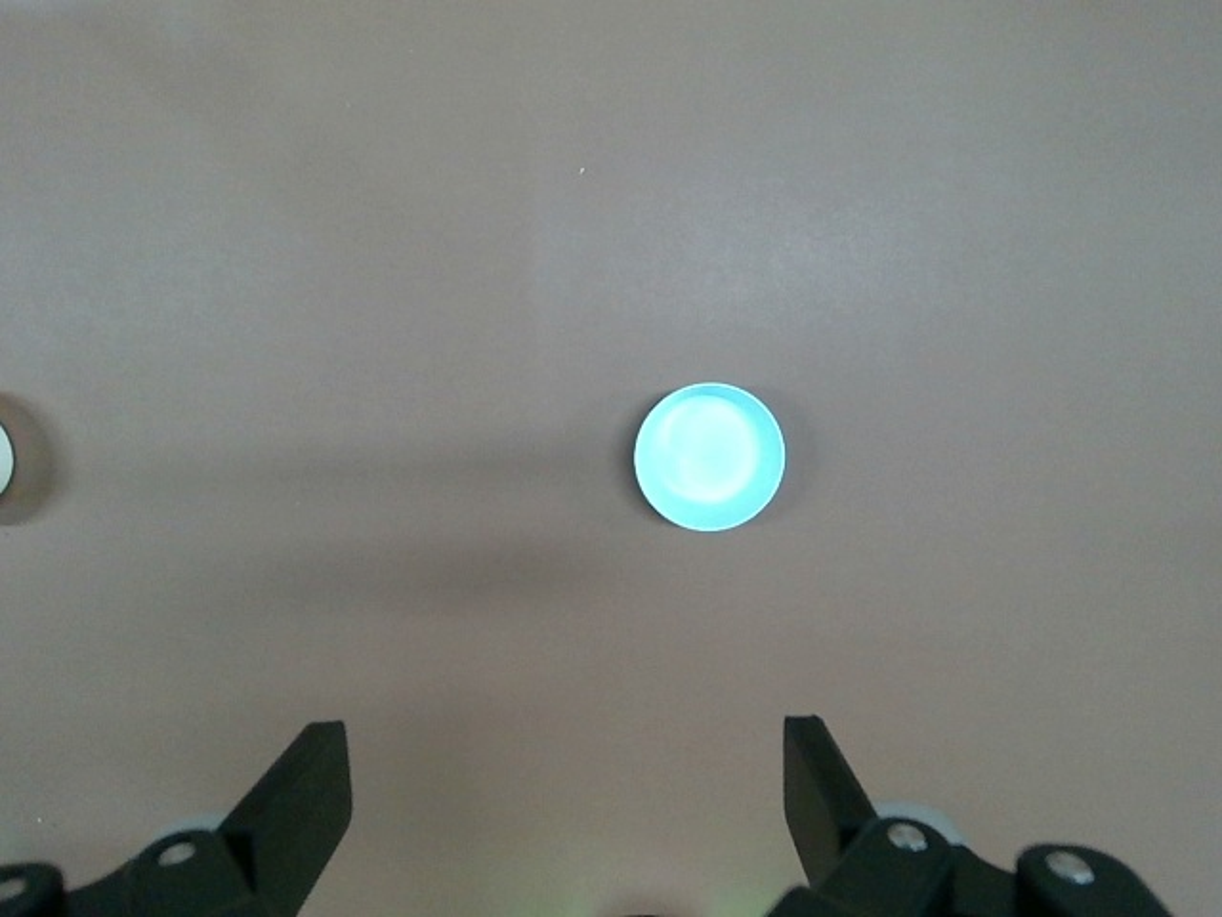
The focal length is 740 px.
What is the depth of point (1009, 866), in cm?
65.8
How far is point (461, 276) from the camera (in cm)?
62.1
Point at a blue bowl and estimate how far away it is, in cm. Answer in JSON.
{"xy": [707, 457], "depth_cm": 62.8}
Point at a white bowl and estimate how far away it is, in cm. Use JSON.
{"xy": [6, 461], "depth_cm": 64.4}
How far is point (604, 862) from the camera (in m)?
0.71
